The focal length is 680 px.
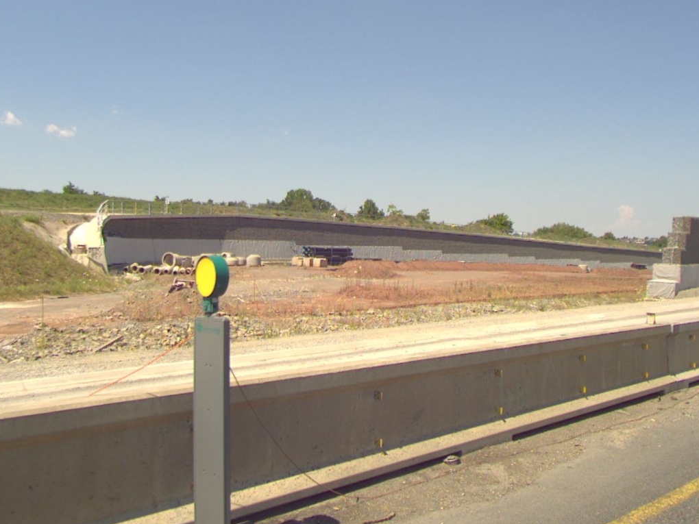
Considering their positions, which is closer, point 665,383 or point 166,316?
point 665,383

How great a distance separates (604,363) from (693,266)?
41.3 m

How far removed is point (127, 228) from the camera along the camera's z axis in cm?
5490

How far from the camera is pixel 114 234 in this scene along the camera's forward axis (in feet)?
170

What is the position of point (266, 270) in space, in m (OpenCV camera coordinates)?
(-6.64, 0.64, 53.90)

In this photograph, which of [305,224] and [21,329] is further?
[305,224]

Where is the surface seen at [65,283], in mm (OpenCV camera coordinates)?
(-12652, 931, 29446)

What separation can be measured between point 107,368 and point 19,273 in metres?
21.2

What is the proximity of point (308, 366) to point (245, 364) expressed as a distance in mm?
925

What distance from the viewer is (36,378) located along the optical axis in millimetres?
8341

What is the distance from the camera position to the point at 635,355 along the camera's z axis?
7.75 m

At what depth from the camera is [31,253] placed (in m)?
30.0

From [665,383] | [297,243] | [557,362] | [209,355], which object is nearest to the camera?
[557,362]

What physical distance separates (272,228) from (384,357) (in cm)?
6403

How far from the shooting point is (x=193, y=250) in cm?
6469

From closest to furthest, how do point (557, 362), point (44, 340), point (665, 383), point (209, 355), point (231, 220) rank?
point (557, 362) → point (665, 383) → point (209, 355) → point (44, 340) → point (231, 220)

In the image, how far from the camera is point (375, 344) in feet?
42.7

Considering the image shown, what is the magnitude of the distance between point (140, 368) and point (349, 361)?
3.07 metres

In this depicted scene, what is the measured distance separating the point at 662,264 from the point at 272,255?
40.7 metres

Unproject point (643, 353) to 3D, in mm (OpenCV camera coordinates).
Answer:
(3290, 985, 7907)

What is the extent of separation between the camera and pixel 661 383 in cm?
797

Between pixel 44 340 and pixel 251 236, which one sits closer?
pixel 44 340

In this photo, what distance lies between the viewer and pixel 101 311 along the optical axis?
19891 millimetres
